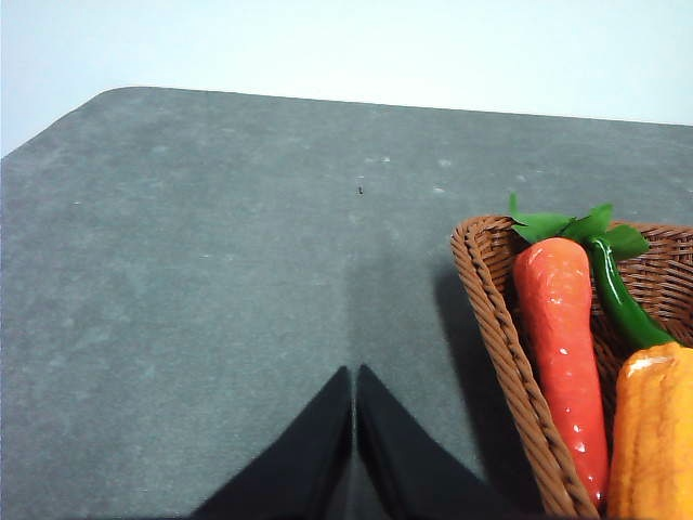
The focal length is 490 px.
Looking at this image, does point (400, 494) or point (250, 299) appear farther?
point (250, 299)

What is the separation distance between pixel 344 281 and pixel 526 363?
0.173 metres

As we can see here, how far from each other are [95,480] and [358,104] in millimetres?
607

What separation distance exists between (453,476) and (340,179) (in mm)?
440

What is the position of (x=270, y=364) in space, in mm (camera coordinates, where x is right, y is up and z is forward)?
(-52, -61, 286)

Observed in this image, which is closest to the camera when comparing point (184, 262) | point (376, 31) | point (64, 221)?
point (184, 262)

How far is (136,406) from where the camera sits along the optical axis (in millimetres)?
255

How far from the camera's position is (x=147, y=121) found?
23.51 inches

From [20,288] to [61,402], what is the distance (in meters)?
0.114

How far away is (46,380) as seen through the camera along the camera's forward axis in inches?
10.39

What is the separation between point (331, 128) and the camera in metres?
0.628

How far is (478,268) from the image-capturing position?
0.266 meters

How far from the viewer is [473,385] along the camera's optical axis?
28.3cm

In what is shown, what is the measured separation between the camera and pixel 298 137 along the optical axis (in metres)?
0.592

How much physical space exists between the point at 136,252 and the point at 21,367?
0.389ft

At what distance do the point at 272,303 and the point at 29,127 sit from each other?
634 millimetres

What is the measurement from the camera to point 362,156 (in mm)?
555

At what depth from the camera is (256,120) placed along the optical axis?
2.061 feet

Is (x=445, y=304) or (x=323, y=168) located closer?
(x=445, y=304)

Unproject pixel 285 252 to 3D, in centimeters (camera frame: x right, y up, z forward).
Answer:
(-5.9, 0.5, 38.3)

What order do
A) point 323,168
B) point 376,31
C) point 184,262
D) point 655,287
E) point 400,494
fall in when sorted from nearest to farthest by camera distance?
point 400,494 → point 655,287 → point 184,262 → point 323,168 → point 376,31

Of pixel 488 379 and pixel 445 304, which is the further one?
pixel 445 304

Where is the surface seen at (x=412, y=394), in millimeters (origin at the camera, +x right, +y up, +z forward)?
(29, -75, 274)
